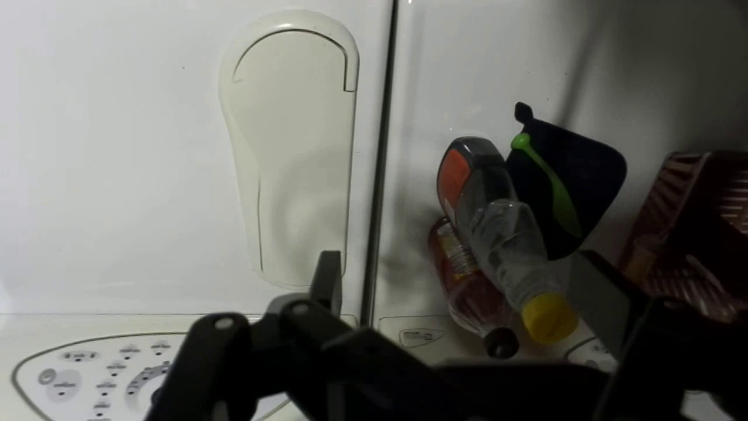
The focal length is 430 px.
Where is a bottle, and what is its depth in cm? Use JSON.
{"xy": [492, 218], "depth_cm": 37.3}
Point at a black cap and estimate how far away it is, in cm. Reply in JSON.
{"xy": [499, 341], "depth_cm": 39.5}
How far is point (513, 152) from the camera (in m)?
0.493
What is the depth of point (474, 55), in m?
0.445
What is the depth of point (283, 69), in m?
0.429
